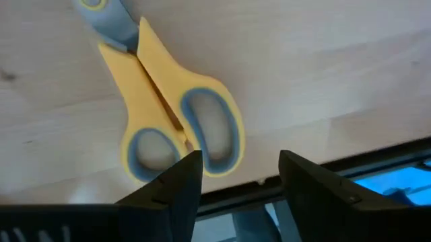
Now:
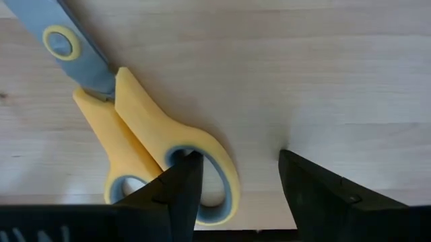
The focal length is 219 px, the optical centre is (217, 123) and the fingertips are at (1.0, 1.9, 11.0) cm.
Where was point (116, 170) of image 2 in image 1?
[134, 123]
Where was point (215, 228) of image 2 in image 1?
[220, 186]
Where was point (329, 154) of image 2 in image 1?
[314, 83]
